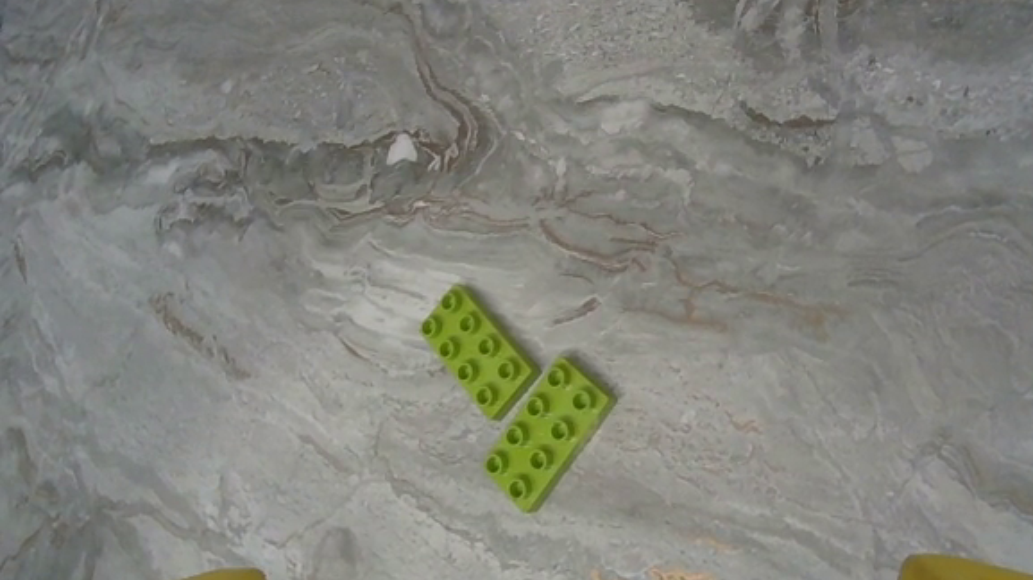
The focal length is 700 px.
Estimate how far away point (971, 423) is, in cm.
23.6
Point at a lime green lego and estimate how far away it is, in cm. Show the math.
Position in the image: (539, 446)
Edges: (506, 491), (588, 378)
Apparent span = √((588 − 506)² + (491 − 378)²) = 140 px
Physical span ≈ 6.1 cm
Depth = focal length × physical span / apparent span = 700 × 6.1 / 140 = 30.5 cm
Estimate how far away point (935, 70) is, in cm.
25.9
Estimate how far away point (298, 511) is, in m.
0.379
